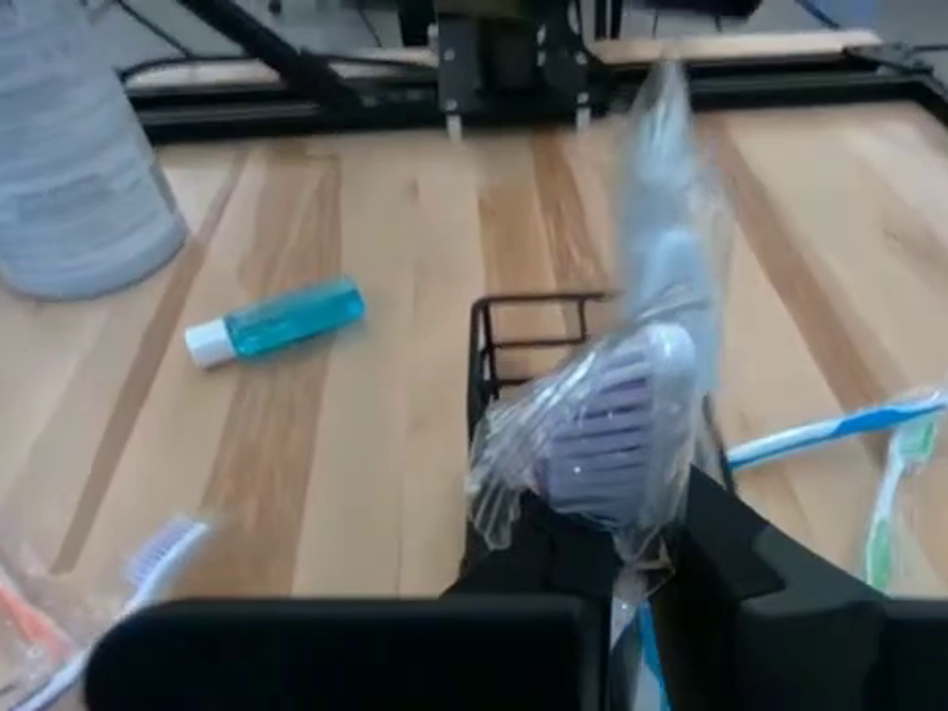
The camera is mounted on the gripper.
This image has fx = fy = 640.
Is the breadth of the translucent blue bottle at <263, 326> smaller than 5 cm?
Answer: Yes
